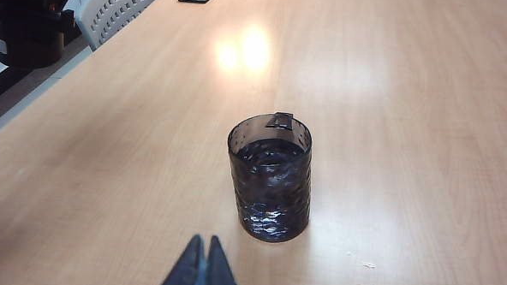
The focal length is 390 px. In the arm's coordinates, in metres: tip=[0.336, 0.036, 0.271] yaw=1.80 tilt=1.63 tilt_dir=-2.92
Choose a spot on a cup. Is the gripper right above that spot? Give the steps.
Cup: at (271, 175)
Spot straight below the gripper: below the picture
Offset right in the picture ≈ 0.012 m
Offset up in the picture ≈ 0.191 m
Picture right, in the arm's axes = (cos(yaw), sin(yaw)) = (cos(1.80), sin(1.80)) = (-0.227, 0.974)
Picture up, in the arm's axes = (-sin(yaw), cos(yaw)) = (-0.974, -0.227)
Move = offset right × picture right + offset up × picture up = 0.012 × (-0.227, 0.974) + 0.191 × (-0.974, -0.227) = (-0.189, -0.032) m
Target = tip + move = (0.336, 0.036) + (-0.189, -0.032) = (0.147, 0.004) m
Length of the move = √((-0.189)² + (-0.032)²) = 0.192 m
Lined up (within 0.02 m)? 0.192 ≥ 0.02, so no
